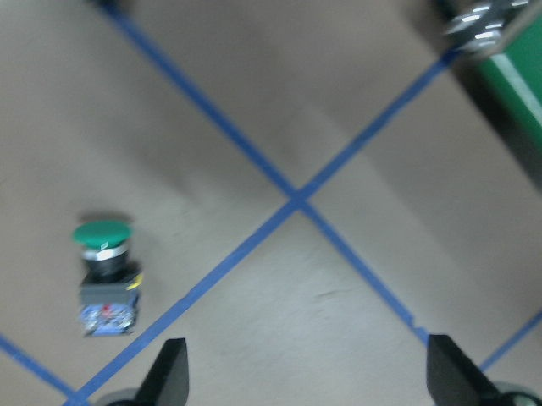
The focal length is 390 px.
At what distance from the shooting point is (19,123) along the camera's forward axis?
0.251 meters

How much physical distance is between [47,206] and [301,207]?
17.4cm

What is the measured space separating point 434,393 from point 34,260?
259 millimetres

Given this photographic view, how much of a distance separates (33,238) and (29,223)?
1.1cm

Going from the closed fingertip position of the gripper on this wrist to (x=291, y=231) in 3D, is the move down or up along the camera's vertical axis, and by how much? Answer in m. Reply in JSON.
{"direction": "up", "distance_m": 0.038}

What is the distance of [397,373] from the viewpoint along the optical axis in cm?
32.6

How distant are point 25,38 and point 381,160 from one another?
246 mm

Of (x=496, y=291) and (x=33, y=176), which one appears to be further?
(x=496, y=291)

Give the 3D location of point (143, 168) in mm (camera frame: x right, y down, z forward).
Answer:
(-88, -24, 266)

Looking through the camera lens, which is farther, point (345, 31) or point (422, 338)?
point (422, 338)

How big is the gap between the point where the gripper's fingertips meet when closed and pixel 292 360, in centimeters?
16.6

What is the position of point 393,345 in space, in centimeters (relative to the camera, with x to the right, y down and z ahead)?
(9.8, 11.5, 32.0)

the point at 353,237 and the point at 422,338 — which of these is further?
the point at 422,338

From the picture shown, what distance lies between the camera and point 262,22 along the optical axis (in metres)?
0.257

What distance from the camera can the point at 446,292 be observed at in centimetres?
31.6

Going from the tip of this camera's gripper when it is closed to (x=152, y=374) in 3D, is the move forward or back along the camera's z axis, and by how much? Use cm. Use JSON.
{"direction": "back", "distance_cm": 4.0}

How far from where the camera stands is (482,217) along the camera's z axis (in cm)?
30.6

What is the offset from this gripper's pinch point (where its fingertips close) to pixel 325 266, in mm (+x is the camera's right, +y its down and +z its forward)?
(27, -10, 138)

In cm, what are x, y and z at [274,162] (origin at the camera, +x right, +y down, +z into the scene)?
(0.1, -3.0, 27.7)

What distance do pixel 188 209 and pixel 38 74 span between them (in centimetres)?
12.6

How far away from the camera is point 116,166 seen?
264mm

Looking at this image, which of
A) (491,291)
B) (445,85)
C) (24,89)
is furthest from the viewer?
(491,291)

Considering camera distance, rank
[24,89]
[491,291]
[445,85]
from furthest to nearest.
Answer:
[491,291], [445,85], [24,89]

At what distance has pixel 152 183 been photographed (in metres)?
0.269

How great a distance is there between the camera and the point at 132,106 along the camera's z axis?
0.845ft

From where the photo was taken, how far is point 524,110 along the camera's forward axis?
282mm

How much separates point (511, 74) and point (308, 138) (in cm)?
14.9
